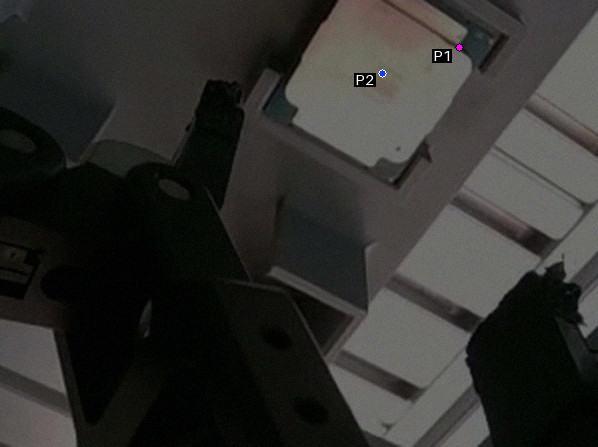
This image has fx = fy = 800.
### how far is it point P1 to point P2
approx. 2.3 centimeters

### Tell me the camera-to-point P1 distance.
approx. 22.6 centimeters

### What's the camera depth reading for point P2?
approx. 22.7 centimeters

